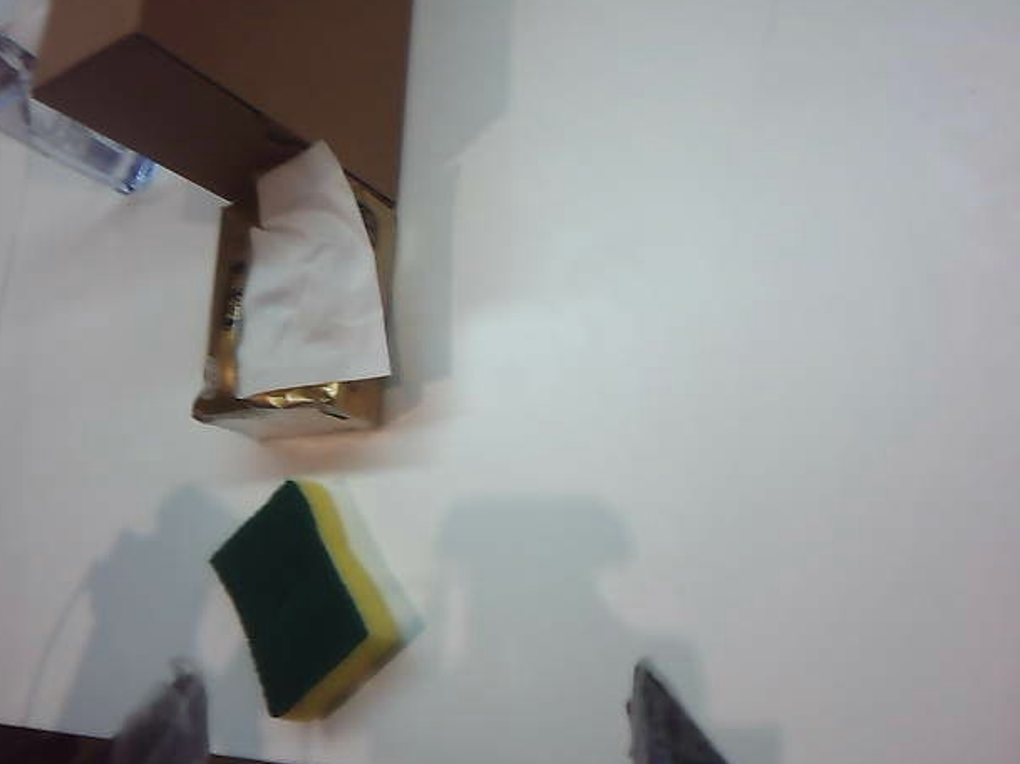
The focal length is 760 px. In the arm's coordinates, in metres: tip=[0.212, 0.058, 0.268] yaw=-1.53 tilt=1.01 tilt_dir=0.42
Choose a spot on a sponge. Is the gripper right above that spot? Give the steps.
Sponge: pixel (307, 600)
Going straight down, the gripper lands at: (805, 674)
Offset right in the picture ≈ -0.231 m
Offset up in the picture ≈ 0.029 m
Picture right, in the arm's axes = (cos(yaw), sin(yaw)) = (cos(-1.53), sin(-1.53)) = (0.041, -0.999)
Picture up, in the arm's axes = (-sin(yaw), cos(yaw)) = (0.999, 0.041)
Move = offset right · picture right + offset up · picture up = -0.231 · (0.041, -0.999) + 0.029 · (0.999, 0.041) = (0.019, 0.232) m
Target = tip + move = (0.212, 0.058) + (0.019, 0.232) = (0.231, 0.290) m
Distance to move = √(0.019² + 0.232²) = 0.233 m
Lined up (within 0.02 m)? 0.233 ≥ 0.02, so no
